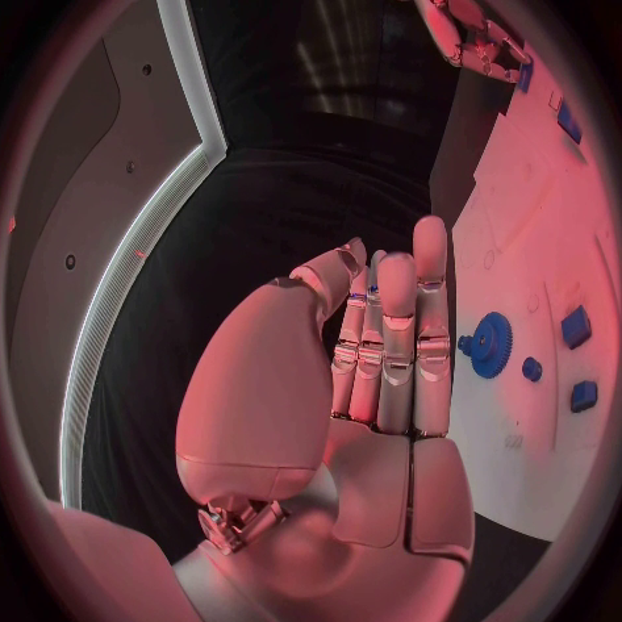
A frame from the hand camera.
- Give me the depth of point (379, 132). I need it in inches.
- Approximately 32.4 in
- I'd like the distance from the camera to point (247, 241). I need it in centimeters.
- Approximately 81.9 cm
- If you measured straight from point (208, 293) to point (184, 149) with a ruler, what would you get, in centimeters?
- Approximately 100.9 cm
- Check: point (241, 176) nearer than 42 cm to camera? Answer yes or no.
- No
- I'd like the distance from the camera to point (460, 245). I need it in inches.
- Approximately 10.1 in
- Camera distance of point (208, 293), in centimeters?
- Approximately 73.7 cm
